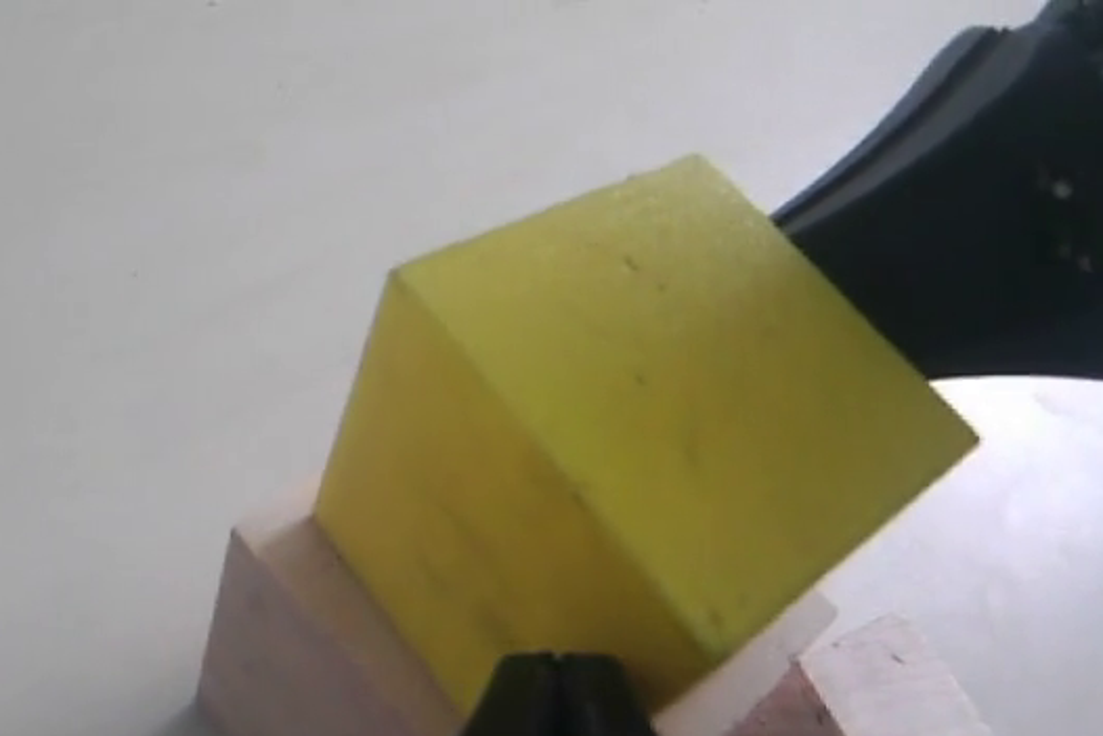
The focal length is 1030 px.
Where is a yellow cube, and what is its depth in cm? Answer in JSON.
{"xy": [623, 428], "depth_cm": 12.1}
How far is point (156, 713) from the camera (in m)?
0.220
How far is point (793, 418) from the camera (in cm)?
12.9
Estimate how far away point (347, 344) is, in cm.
29.0
